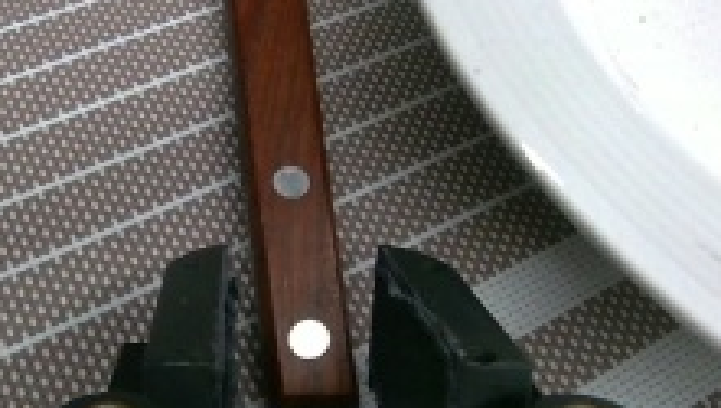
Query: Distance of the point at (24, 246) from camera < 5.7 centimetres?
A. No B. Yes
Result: A
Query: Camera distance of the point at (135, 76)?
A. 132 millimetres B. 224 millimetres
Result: A
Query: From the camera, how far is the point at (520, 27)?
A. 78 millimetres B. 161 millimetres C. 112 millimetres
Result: C
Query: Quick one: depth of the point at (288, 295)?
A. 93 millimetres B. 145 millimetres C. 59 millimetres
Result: A
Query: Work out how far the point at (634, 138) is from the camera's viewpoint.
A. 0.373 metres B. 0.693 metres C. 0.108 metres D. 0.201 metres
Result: C
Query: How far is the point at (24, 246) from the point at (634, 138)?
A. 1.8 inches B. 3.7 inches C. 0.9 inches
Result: B
